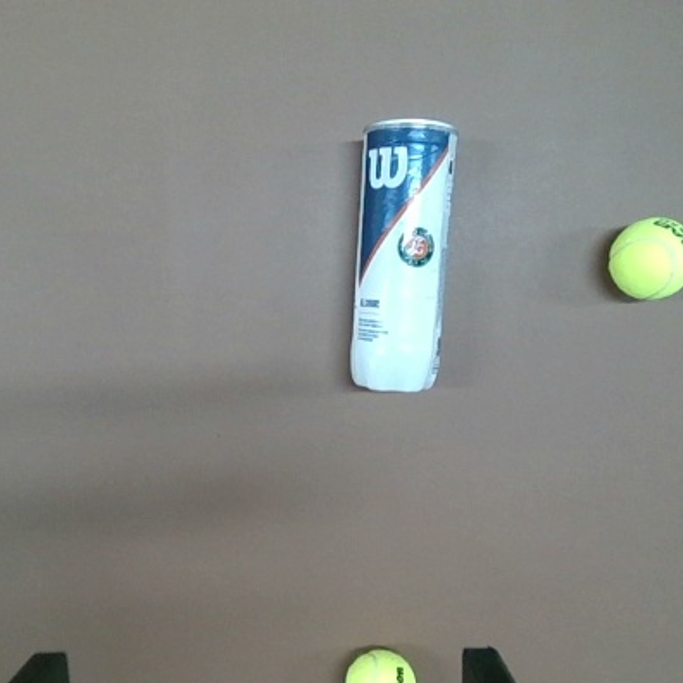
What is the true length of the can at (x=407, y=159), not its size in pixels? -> About 20.8 centimetres.
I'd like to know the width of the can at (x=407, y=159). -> About 7.0 centimetres.
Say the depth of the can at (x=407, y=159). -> About 50.9 centimetres.
